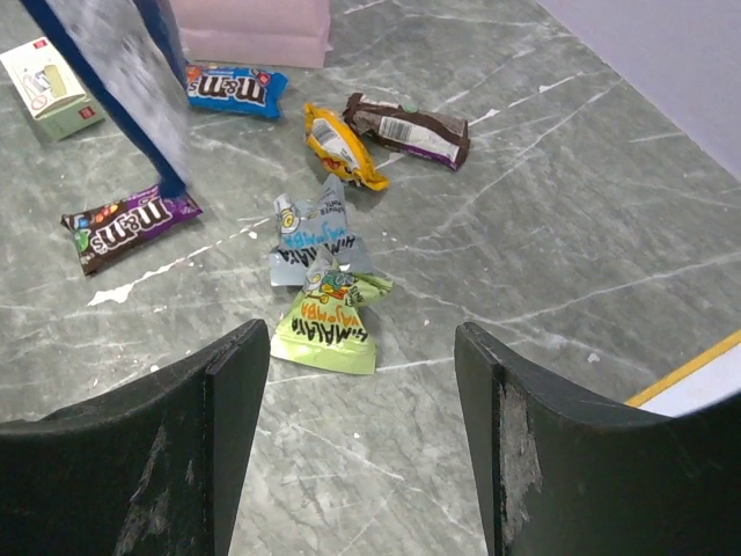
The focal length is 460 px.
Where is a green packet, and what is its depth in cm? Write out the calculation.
Position in the image: (322, 335)
Opposite edges: (320, 367), (343, 271)
Size in pixels = √((343 - 320)² + (367 - 271)²) = 99 px
Physical size ≈ 7.9 cm
Distance from the camera = focal length · physical size / size in pixels = 460 · 7.9 / 99 = 36.7 cm
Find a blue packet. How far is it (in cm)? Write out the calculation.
Position in the image: (217, 87)
Opposite edges: (232, 111), (239, 67)
Size in pixels = √((239 - 232)² + (111 - 67)²) = 45 px
Physical size ≈ 4.7 cm
Distance from the camera = focal length · physical size / size in pixels = 460 · 4.7 / 45 = 48.0 cm
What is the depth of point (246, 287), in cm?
39.9
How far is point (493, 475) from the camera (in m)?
0.105
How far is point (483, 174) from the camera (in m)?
0.455
